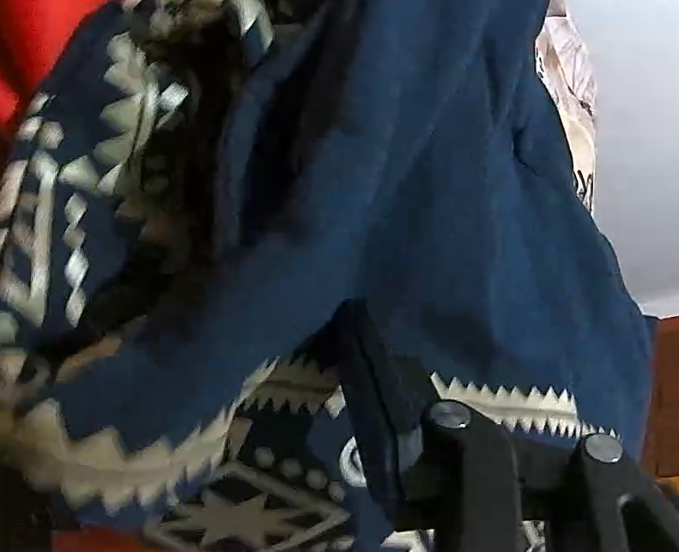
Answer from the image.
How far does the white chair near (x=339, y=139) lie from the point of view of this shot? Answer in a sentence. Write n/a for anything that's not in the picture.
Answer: n/a
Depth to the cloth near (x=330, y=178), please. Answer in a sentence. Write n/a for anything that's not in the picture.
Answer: From the viewpoint of this photo, the cloth near (x=330, y=178) is 3.6in away.
